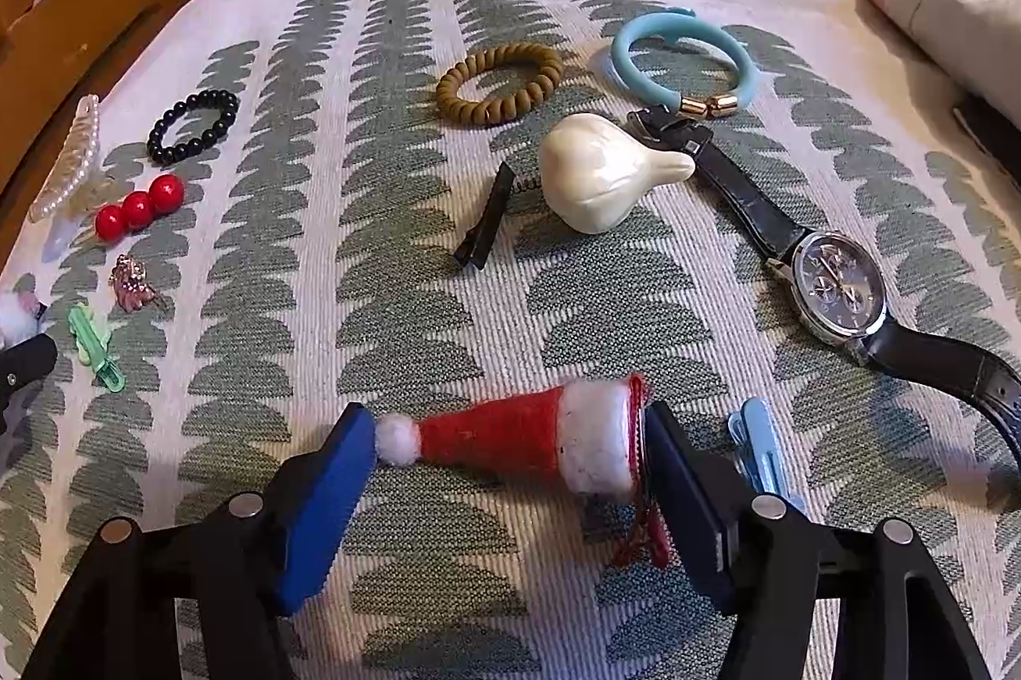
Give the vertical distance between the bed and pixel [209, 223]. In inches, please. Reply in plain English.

It's 0.0 inches up.

